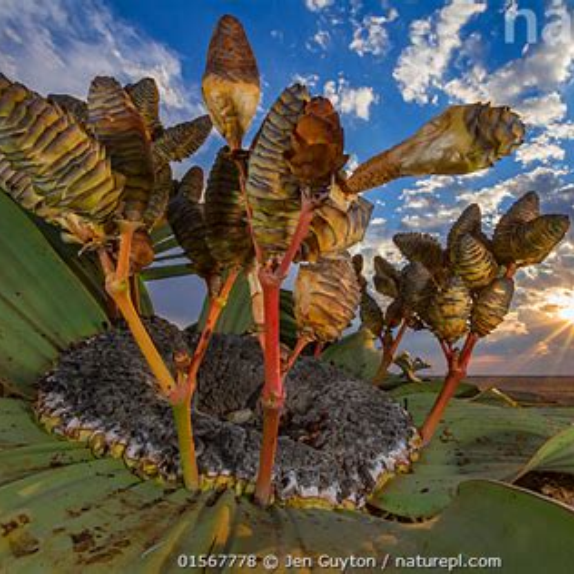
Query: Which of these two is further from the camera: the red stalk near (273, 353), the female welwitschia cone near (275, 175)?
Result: red stalk
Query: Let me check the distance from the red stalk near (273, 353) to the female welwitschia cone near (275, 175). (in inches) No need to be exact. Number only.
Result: 3
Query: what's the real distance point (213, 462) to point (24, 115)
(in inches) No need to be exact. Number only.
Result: 7
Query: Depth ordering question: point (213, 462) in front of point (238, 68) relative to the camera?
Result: no
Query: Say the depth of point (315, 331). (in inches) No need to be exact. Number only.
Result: 11
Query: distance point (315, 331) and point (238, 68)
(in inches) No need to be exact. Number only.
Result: 4
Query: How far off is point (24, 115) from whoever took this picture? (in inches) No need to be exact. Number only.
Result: 9
